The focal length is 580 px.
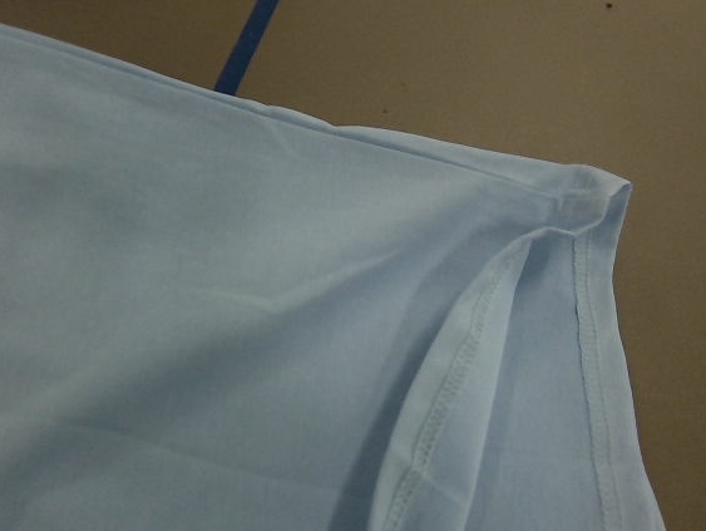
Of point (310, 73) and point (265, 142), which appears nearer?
point (265, 142)

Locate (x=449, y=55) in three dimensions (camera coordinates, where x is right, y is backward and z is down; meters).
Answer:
(0.051, -0.305, -0.111)

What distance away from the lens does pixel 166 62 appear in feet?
0.871

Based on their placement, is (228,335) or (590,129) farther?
(590,129)

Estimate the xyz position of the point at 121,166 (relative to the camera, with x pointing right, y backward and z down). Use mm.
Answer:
(-95, -236, -40)

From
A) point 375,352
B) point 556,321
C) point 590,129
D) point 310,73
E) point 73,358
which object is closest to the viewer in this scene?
point 73,358

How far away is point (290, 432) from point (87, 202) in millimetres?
119

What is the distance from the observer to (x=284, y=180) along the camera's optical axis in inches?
9.79

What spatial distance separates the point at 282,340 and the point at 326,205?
64mm

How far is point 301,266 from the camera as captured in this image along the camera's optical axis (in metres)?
0.231

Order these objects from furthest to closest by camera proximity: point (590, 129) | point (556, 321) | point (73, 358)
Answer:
point (590, 129) → point (556, 321) → point (73, 358)

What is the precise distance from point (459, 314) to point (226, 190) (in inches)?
4.30

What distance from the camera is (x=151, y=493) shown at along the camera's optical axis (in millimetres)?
186

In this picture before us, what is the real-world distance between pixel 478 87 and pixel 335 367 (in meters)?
0.170

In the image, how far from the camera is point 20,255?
212 millimetres

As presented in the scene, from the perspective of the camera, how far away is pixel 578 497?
214mm

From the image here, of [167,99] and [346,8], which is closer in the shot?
[167,99]

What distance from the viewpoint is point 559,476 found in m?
0.216

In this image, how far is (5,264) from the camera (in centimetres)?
20.9

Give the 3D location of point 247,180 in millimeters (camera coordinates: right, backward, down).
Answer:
(-45, -245, -36)

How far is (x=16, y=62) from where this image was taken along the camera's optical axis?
0.248 metres

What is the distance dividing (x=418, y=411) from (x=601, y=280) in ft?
0.361
